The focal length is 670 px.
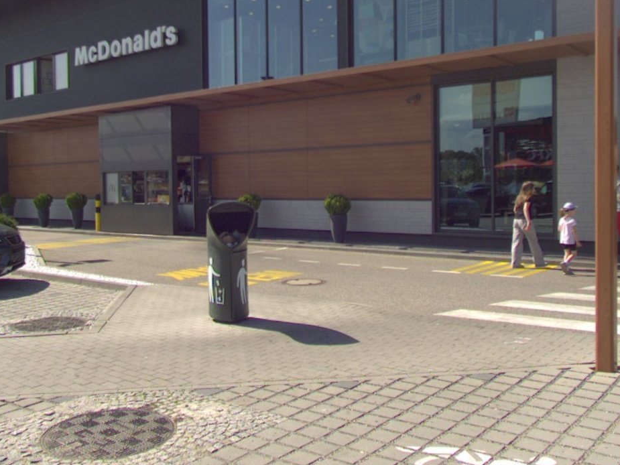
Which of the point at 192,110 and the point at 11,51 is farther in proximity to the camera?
the point at 11,51

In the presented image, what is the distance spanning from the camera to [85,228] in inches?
952

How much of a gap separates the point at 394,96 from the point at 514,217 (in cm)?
494

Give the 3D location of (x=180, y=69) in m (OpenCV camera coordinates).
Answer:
(-4.05, -4.97, 20.44)

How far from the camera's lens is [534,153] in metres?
65.5

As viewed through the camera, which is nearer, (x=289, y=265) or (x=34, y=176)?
(x=289, y=265)

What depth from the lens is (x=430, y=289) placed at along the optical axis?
10.2 m

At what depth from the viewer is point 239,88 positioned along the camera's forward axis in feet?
55.6

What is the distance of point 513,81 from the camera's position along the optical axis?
15097 mm

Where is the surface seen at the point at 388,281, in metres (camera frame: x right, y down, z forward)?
(1.28, 0.78, 11.32)

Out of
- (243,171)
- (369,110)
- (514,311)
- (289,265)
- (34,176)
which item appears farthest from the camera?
(34,176)

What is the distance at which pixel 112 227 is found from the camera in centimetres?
2130

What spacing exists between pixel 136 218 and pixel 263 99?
18.1ft

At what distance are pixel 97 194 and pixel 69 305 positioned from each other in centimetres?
1505

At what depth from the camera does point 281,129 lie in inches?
717

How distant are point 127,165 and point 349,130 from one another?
7.63m

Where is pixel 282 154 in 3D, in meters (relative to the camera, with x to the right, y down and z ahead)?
(-0.77, -2.09, 18.26)

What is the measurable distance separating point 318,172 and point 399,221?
2647 mm

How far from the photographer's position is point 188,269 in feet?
43.2

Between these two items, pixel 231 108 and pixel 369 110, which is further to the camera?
pixel 231 108

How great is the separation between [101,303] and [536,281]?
6.66 m

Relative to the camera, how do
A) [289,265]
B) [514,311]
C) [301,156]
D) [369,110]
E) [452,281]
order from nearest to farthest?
[514,311] → [452,281] → [289,265] → [369,110] → [301,156]

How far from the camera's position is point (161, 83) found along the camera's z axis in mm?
21084
